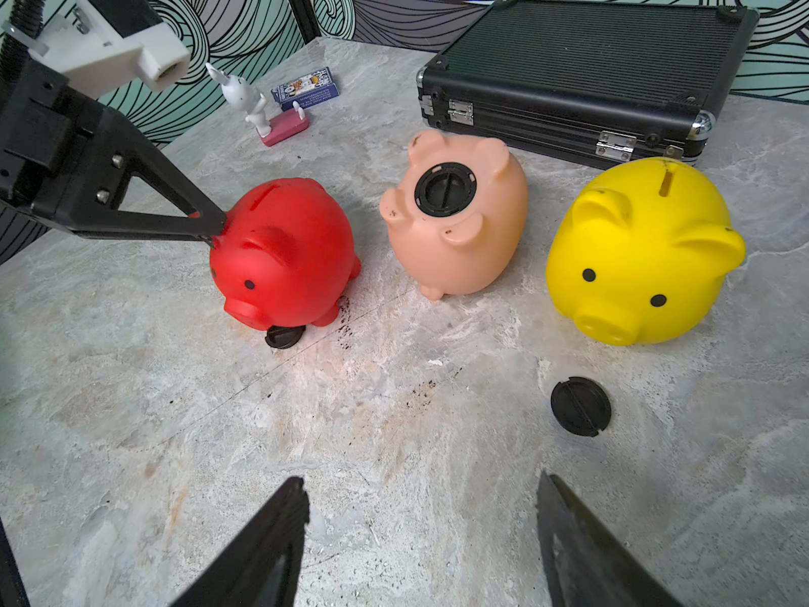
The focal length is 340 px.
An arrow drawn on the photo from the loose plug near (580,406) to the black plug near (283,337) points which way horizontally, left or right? left
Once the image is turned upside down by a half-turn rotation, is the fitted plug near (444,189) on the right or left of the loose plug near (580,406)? right
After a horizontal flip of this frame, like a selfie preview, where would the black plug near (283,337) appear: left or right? right
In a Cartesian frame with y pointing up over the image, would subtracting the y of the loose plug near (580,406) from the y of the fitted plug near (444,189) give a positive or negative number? positive
